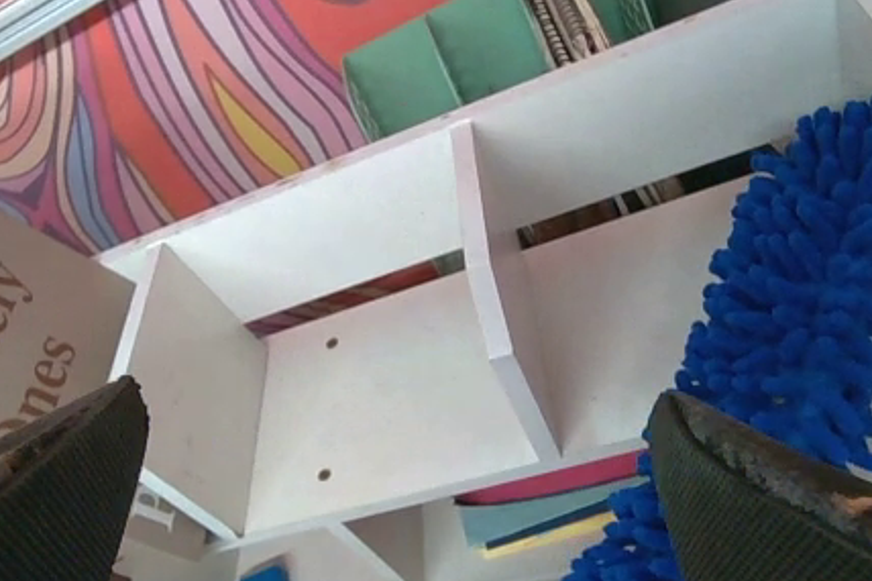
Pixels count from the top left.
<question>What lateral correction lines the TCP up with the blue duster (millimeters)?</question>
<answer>Best guess: 161 millimetres to the right.</answer>
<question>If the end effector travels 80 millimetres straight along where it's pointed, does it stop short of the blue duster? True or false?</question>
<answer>true</answer>
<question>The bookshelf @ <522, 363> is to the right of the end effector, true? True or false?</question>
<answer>true</answer>
